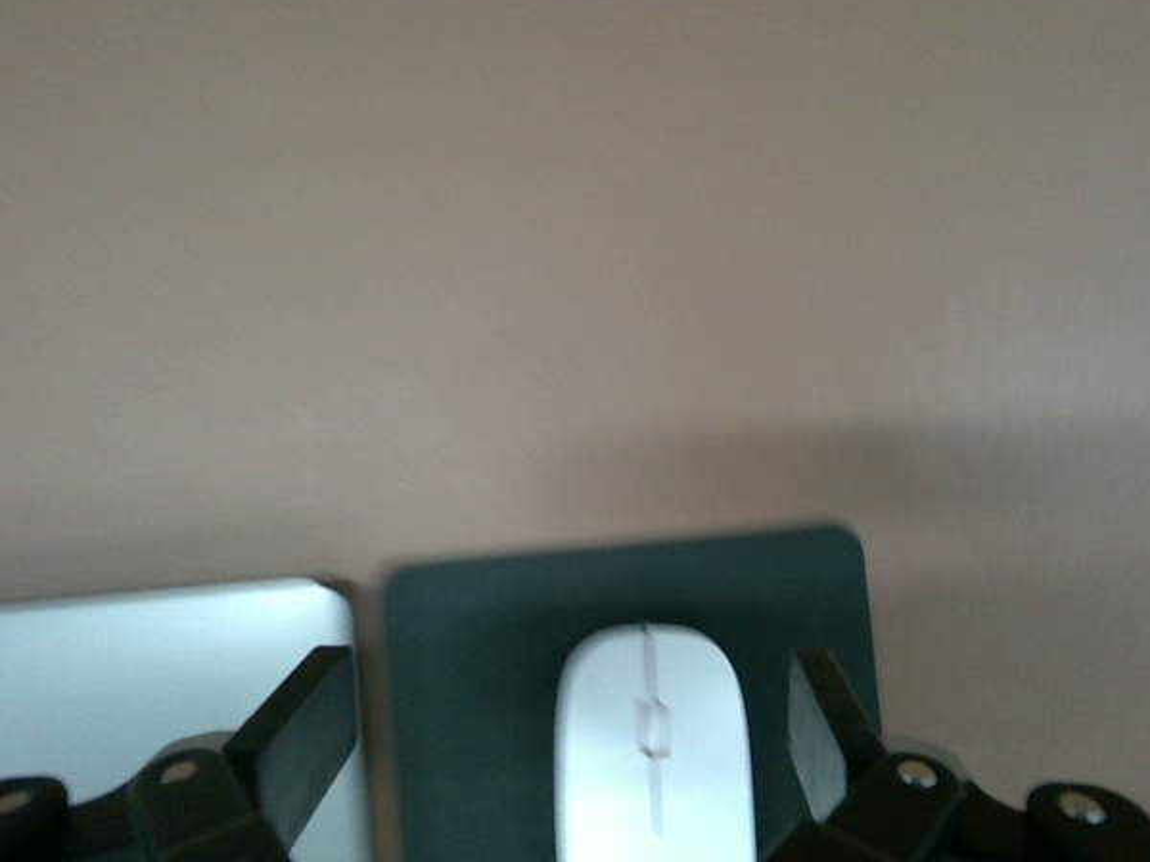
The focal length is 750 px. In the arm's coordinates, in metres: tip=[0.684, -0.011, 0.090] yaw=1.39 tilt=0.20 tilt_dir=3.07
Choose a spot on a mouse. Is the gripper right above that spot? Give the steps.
Mouse: pixel (654, 784)
Spot straight below the gripper: (596, 620)
Error right in the image ≈ 0.019 m
Error up in the image ≈ -0.046 m
Image right, in the arm's axes = (cos(yaw), sin(yaw)) = (cos(1.39), sin(1.39)) = (0.180, 0.984)
Image up, in the arm's axes = (-sin(yaw), cos(yaw)) = (-0.984, 0.180)
Move = error right × image right + error up × image up = 0.019 × (0.180, 0.984) + (-0.046) × (-0.984, 0.180) = (0.049, 0.010) m
New position = tip + move = (0.684, -0.011) + (0.049, 0.010) = (0.733, -0.001) m
Length of the move = √(0.049² + 0.010²) = 0.050 m
Lined up (within 0.02 m)? 0.050 ≥ 0.02, so no
